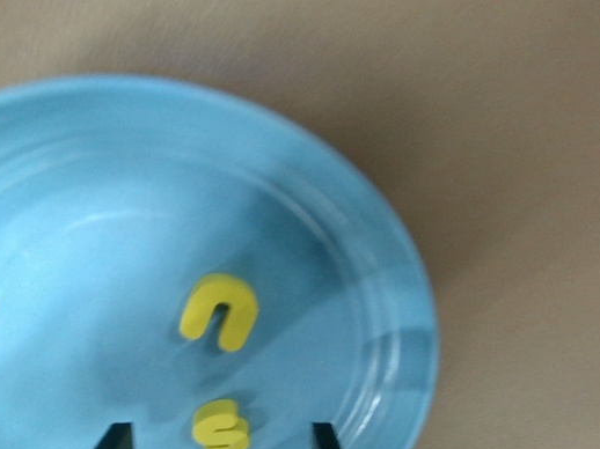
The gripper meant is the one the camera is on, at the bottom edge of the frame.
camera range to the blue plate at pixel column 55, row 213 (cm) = 14
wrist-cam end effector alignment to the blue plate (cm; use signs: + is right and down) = (-5, -8)
